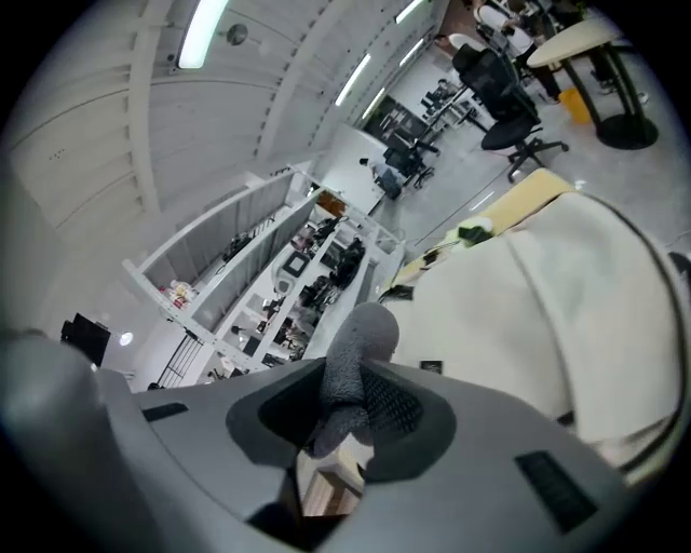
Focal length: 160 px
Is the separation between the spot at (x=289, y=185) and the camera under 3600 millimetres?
yes

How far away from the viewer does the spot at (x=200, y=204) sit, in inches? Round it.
about 61 inches

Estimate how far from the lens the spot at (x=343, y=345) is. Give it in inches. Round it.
about 4 inches

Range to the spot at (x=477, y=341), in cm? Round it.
about 14 centimetres

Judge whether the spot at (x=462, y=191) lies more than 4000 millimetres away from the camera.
no

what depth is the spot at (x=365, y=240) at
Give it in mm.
about 2053 millimetres

